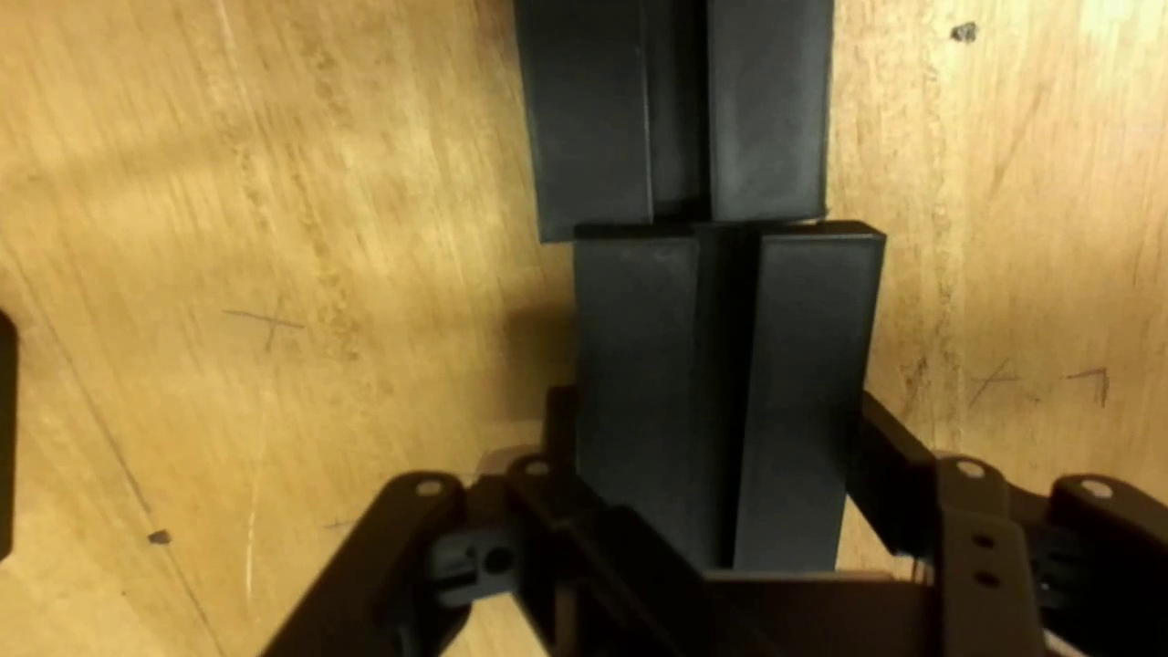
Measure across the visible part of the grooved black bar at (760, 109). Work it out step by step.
Real size ≈ 2.3 cm
Edge pixels: (710, 109), (827, 109)
Size in pixels = 827 - 710 = 117 px
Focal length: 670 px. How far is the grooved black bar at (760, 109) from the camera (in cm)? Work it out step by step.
Distance from the camera = focal length · real size / size in pixels = 670 · 2.3 / 117 = 13.2 cm
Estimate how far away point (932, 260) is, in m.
0.168
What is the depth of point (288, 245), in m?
0.162
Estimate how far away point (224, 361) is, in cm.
17.3
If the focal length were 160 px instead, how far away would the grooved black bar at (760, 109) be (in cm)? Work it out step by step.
Distance from the camera = focal length · real size / size in pixels = 160 · 2.3 / 117 = 3.1 cm
